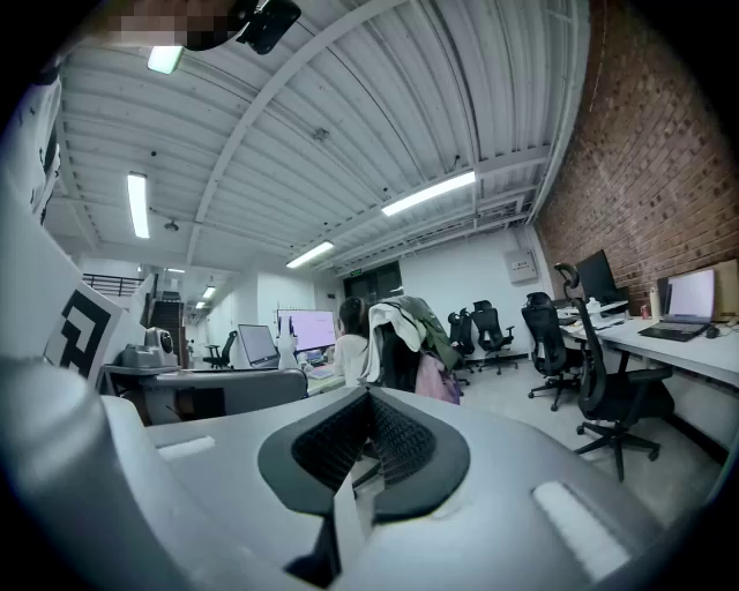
Operator: What's the spatial distance between the surface at (516, 233) and the surface at (498, 344)? Use a full sentence.
Robot: The straight-line distance between the surface at (516, 233) and the surface at (498, 344) is 1.99 meters.
Operator: Who is nearer to the camera, the surface at (280, 180) or the surface at (498, 344)? Use a full sentence.
Robot: Looking at the surface at (280, 180) and the surface at (498, 344), the camera sits closer to the surface at (280, 180).
Operator: Depth reading at the surface at (471, 225)? Use a full sentence.
Robot: The camera sees the surface at (471, 225) at a depth of 2.72 meters.
Operator: Estimate the distance from the camera to the surface at (432, 290). Use a full sentence.
Robot: The z-distance from the camera to the surface at (432, 290) is 3.31 meters.
Operator: checking depth order, the surface at (516, 233) or the surface at (361, 144) nearer the camera? Use a full sentence.
Robot: Weighing the surface at (516, 233) against the surface at (361, 144) for camera distance, the nearer is the surface at (361, 144).
Operator: Compute the norm of the vector from the surface at (471, 225) to the surface at (462, 229). Reply in plain English.
Robot: Straight-line distance, the surface at (471, 225) to the surface at (462, 229): 0.17 meters.
